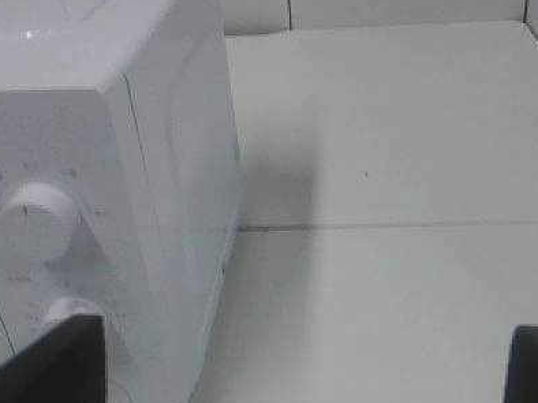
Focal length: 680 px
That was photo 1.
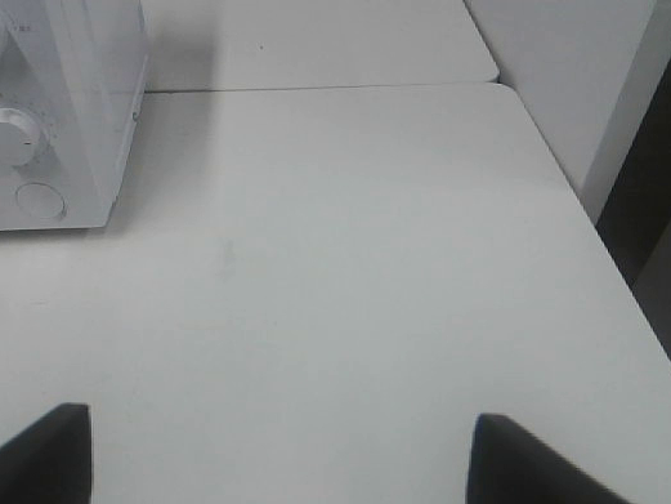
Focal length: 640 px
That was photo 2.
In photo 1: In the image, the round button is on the left.
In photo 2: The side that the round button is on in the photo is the left.
